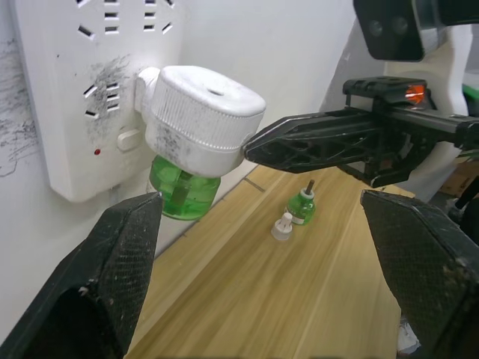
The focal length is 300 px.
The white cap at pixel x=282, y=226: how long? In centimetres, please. 4.3cm.
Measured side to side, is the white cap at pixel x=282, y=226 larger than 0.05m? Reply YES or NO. NO.
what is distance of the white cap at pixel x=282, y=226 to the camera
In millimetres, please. 423mm.
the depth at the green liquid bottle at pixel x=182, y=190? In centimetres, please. 13.7cm.
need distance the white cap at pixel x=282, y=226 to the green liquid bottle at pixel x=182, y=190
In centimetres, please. 30.5cm.
